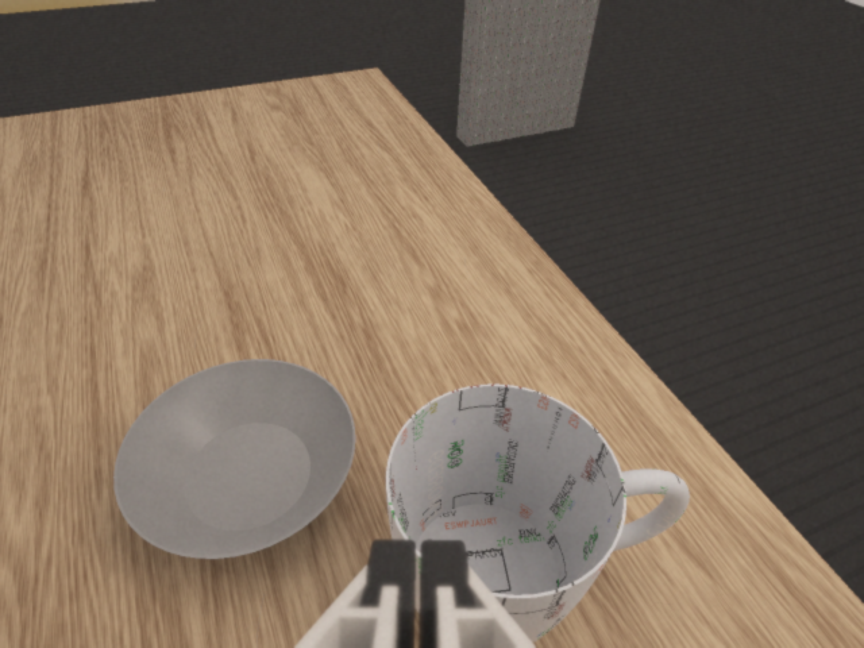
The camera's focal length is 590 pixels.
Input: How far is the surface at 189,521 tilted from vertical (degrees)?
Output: 48
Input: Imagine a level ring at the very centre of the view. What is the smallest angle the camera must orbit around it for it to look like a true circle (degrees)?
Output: 46
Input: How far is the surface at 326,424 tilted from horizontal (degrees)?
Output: 45
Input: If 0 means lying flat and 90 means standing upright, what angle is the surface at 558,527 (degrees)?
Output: 80
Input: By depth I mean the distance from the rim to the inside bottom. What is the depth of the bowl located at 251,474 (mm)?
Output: 26
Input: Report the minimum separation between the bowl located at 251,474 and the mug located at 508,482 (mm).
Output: 34
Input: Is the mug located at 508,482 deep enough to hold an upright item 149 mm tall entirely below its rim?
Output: No.
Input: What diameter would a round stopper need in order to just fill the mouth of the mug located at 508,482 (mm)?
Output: 89
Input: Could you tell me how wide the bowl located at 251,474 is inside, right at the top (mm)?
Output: 116
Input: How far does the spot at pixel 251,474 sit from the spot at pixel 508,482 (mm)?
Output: 137
